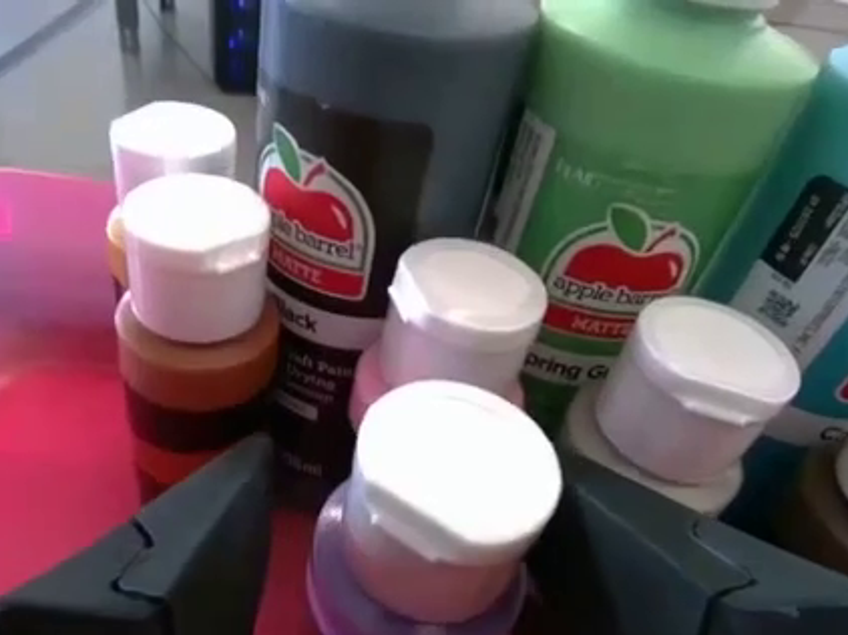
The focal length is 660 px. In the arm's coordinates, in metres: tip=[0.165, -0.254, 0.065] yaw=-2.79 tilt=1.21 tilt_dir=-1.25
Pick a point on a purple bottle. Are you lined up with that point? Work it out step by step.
Purple bottle: at (422, 553)
Where the gripper would land if lowered vertically: (409, 465)
Gap right in the picture: about -0.003 m
Gap up in the picture: about -0.028 m
Picture right, in the arm's axes = (cos(yaw), sin(yaw)) = (cos(-2.79), sin(-2.79)) = (-0.939, -0.344)
Picture up, in the arm's axes = (-sin(yaw), cos(yaw)) = (0.344, -0.939)
Move = gap right * picture right + gap up * picture up = -0.003 * (-0.939, -0.344) + (-0.028) * (0.344, -0.939) = (-0.007, 0.027) m
Target = tip + move = (0.165, -0.254) + (-0.007, 0.027) = (0.158, -0.227) m
Distance to move = sqrt((-0.007)^2 + 0.027^2) = 0.028 m
Lined up (within 0.02 m)? 0.028 >= 0.02, so no
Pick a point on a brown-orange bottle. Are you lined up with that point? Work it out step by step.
Brown-orange bottle: at (195, 320)
Where the gripper would land if lowered vertically: (409, 465)
Gap right in the picture: about -0.039 m
Gap up in the picture: about 0.025 m
Picture right, in the arm's axes = (cos(yaw), sin(yaw)) = (cos(-2.79), sin(-2.79)) = (-0.939, -0.344)
Picture up, in the arm's axes = (-sin(yaw), cos(yaw)) = (0.344, -0.939)
Move = gap right * picture right + gap up * picture up = -0.039 * (-0.939, -0.344) + 0.025 * (0.344, -0.939) = (0.045, -0.010) m
Target = tip + move = (0.165, -0.254) + (0.045, -0.010) = (0.210, -0.264) m
Distance to move = sqrt(0.045^2 + (-0.010)^2) = 0.046 m
Lined up (within 0.02 m)? 0.046 >= 0.02, so no
